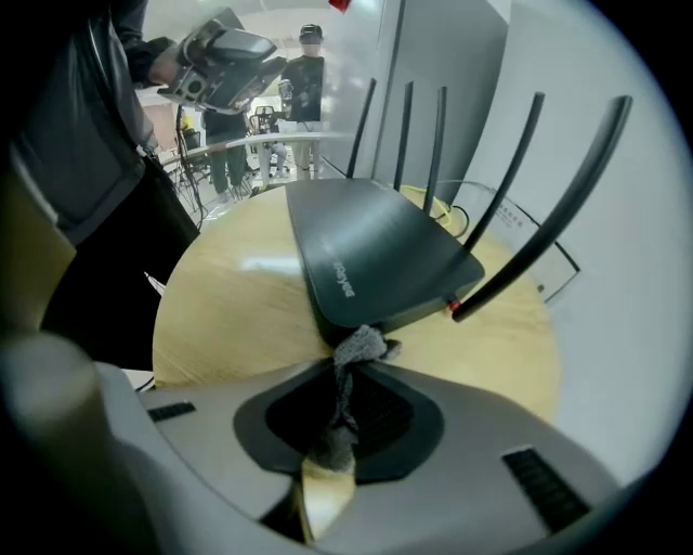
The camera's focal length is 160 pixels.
Relative to the camera, the point at (263,248) sits at a depth of 19.5 centimetres.
In terms of distance to the camera, between the point at (388,254) and the point at (400,294) the larger belongs to the point at (388,254).
In the real scene, the point at (263,248) and the point at (388,254) are separated by 15.4 centimetres, point to point.
The distance from the point at (289,186) to the point at (457,344) is 29.3 centimetres.
The point at (232,365) and the point at (290,292) sit about 8.5 centimetres from each other.
Seen from the camera, the point at (289,186) lies at a depth of 22.2 centimetres.
